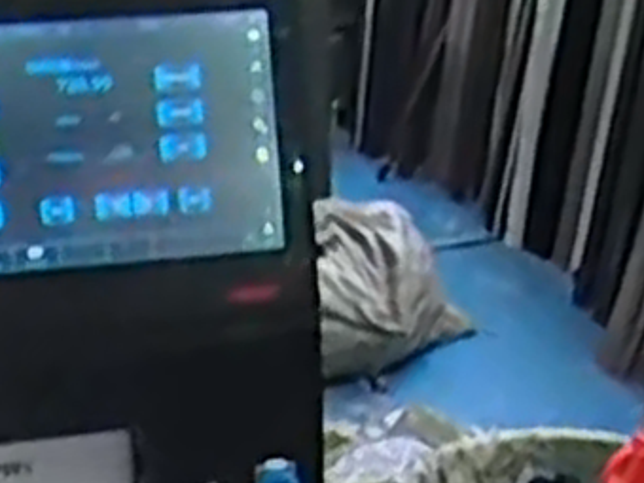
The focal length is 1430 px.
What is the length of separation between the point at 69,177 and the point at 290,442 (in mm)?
275

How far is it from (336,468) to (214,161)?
197.0 cm

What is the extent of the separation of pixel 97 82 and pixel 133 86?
0.03 meters

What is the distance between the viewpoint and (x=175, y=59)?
3.426 feet

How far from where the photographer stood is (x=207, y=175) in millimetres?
1065

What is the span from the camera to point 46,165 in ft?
3.49

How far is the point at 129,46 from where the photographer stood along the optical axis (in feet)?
3.43

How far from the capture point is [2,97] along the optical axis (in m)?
1.05

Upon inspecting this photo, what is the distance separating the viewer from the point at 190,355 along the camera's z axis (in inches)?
43.41

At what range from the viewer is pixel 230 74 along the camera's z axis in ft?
3.44

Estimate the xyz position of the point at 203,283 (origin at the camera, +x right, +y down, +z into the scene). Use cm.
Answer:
(-8.9, 3.1, 107.3)

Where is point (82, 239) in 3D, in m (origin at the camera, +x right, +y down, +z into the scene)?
(-0.175, -0.001, 1.038)

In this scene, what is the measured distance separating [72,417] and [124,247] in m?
0.15

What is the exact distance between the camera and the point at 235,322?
109.3cm

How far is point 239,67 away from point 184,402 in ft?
0.88

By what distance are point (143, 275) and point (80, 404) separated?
0.12 m

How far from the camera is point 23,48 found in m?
1.03

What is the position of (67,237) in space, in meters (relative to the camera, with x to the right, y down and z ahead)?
(-0.186, -0.003, 1.035)
